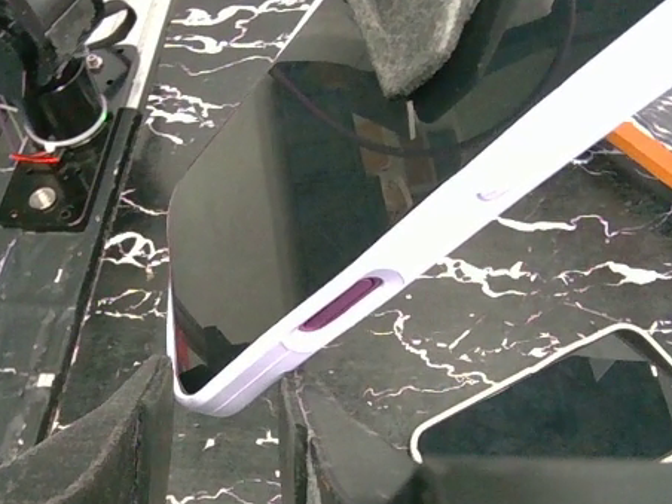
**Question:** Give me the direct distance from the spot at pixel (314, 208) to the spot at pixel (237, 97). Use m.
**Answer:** The distance is about 0.422 m.

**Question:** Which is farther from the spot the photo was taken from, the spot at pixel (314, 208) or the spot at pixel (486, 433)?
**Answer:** The more distant is the spot at pixel (486, 433).

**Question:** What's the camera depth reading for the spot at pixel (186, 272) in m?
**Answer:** Its depth is about 0.154 m.

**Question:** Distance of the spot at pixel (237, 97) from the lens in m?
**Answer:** The camera is 0.520 m from the spot at pixel (237, 97).

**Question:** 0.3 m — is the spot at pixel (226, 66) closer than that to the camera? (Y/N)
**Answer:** N

